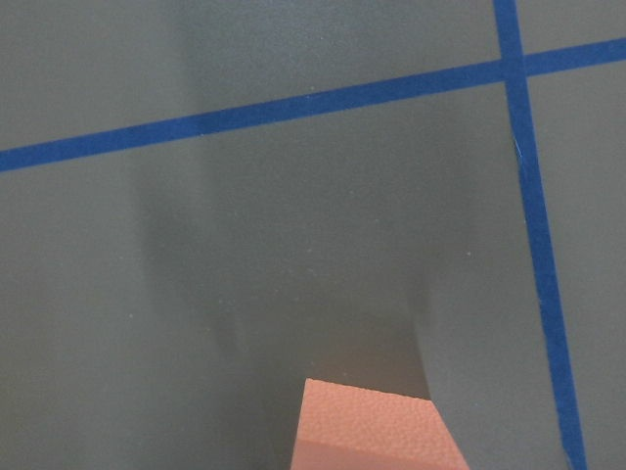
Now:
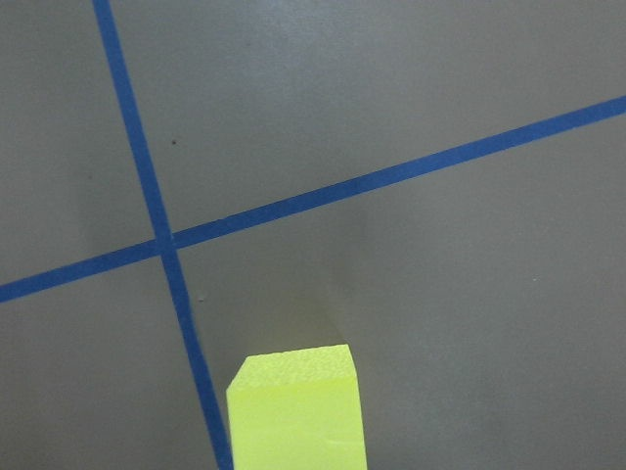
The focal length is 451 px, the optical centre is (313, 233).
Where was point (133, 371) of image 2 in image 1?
out of view
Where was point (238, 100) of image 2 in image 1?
out of view
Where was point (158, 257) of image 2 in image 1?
out of view
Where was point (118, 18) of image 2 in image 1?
out of view
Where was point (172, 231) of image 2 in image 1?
out of view
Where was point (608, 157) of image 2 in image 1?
[244, 176]
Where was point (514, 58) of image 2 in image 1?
[144, 37]
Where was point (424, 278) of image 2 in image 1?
[7, 295]
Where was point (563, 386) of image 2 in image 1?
[155, 444]
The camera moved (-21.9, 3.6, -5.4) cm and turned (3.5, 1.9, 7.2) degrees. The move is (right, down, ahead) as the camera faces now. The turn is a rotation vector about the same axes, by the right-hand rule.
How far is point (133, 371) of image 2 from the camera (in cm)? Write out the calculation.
In image 1: out of view, so can't triangulate
Depth by eye ≈ 26.9 cm
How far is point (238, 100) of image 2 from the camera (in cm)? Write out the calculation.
In image 1: out of view, so can't triangulate
Depth by eye ≈ 27.1 cm
